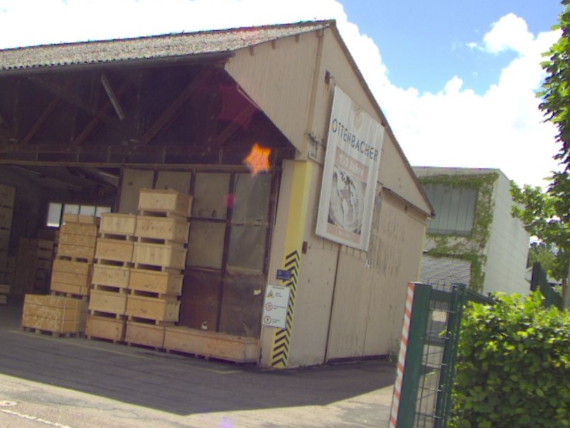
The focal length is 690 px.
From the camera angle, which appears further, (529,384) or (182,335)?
(182,335)

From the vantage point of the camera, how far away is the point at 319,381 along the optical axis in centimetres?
1385

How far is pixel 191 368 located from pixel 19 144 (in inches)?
380

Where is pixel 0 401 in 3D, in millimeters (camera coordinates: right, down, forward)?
(-3280, 2057, 7510)

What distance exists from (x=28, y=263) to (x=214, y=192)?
15866 millimetres

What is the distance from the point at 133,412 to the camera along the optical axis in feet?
25.8

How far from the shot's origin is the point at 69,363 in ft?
37.8

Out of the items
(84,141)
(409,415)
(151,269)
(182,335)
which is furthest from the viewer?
(84,141)

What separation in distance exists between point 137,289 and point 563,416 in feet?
37.9

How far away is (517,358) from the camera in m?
5.66

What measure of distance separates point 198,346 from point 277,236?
114 inches

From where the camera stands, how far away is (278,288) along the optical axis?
15002mm

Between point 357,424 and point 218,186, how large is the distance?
793cm

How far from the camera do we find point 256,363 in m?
15.1

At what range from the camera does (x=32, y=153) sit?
18.6m

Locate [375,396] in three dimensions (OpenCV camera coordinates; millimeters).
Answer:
(1657, 3240, 12743)

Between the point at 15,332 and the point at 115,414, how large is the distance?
875cm

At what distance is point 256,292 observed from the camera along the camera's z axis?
1523 cm

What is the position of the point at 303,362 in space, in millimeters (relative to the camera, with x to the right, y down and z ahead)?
(423, 3265, 15697)

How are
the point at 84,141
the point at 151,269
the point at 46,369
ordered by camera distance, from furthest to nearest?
the point at 84,141 > the point at 151,269 > the point at 46,369

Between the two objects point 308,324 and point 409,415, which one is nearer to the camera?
point 409,415

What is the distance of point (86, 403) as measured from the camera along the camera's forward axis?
26.3 feet

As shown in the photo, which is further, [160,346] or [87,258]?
[87,258]
